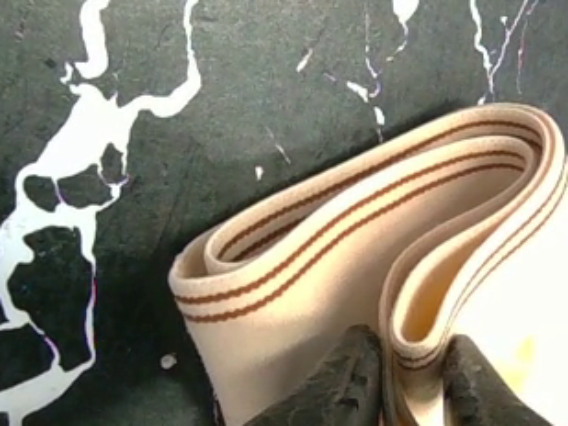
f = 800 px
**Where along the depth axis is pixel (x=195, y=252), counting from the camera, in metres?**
0.147m.

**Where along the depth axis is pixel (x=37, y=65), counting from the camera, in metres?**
0.131m.

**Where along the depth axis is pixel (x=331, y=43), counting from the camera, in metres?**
0.149m.

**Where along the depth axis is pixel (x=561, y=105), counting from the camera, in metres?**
0.176m.

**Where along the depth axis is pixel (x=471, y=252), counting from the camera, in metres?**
0.141m.

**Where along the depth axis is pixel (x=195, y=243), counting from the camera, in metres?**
0.147m.

